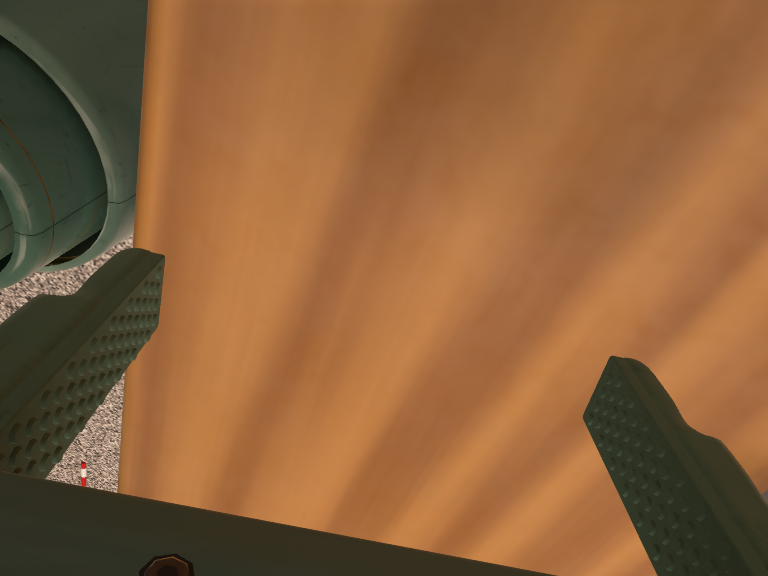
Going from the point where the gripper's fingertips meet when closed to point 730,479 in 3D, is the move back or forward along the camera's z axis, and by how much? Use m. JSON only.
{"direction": "back", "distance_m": 0.039}

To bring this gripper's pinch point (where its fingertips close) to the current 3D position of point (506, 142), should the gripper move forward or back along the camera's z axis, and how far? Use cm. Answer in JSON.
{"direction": "forward", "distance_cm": 3.4}

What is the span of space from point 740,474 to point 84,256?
0.701m

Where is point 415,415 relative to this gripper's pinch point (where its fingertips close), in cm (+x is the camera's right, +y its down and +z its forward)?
(1.3, 4.3, 11.6)

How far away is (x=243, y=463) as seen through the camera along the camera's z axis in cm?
31.5

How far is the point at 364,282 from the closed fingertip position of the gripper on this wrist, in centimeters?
7.8

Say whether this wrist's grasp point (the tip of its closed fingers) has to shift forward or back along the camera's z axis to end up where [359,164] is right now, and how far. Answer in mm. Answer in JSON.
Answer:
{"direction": "forward", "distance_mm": 47}

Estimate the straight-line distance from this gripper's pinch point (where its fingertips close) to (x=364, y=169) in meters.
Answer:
0.071

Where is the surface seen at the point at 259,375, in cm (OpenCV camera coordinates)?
(-5.5, 3.9, 27.1)

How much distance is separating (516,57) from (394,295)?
0.096m

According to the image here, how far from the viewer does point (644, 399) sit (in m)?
0.135

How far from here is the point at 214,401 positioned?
11.35 inches

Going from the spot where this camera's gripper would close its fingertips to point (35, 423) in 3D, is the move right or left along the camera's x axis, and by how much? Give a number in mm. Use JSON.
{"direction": "left", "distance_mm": 52}

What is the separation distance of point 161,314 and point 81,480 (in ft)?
6.862

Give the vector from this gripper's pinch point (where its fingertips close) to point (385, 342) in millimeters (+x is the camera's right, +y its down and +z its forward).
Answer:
(0, 9, 93)

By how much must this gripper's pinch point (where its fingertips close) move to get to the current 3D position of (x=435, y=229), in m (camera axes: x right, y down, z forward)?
(0.017, -0.033, 0.057)

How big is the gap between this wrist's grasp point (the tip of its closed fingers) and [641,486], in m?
0.065

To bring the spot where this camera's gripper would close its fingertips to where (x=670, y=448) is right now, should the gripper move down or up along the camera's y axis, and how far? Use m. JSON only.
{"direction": "down", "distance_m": 0.019}

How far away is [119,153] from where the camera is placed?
60.7cm

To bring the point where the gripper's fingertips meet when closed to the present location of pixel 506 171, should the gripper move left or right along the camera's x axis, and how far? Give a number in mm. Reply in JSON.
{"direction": "right", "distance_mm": 38}
